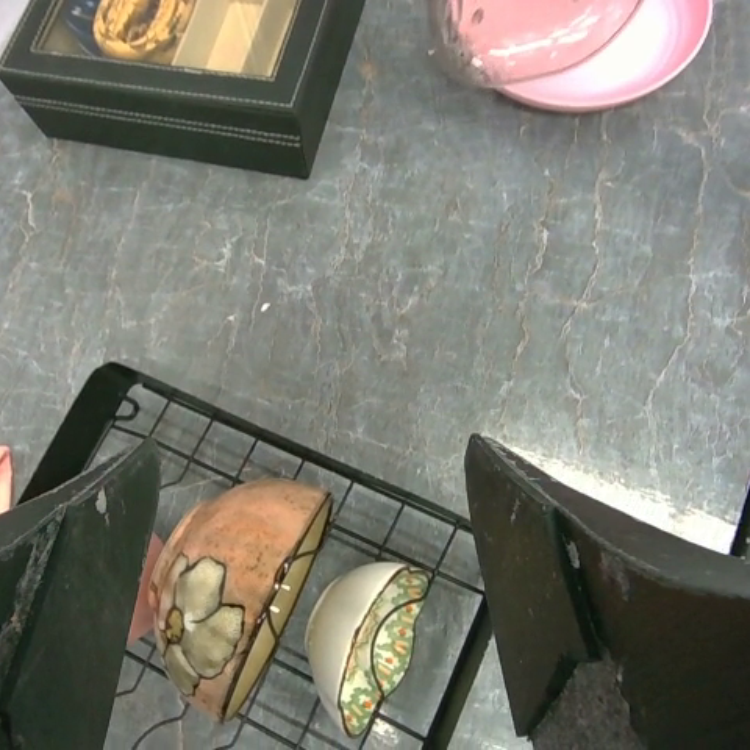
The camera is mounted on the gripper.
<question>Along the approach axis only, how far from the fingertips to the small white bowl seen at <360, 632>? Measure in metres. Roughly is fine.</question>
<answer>About 0.02 metres</answer>
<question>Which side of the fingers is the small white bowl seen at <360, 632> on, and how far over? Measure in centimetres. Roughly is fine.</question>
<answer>Right 2 centimetres</answer>
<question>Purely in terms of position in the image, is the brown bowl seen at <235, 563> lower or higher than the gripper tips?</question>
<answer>Lower</answer>
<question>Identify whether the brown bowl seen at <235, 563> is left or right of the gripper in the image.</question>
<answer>Left</answer>
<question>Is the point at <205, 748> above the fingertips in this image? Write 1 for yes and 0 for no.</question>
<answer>0</answer>
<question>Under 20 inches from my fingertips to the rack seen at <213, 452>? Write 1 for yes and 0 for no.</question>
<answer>1</answer>
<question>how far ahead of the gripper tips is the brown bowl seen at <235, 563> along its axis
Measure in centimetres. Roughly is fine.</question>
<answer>About 3 centimetres</answer>
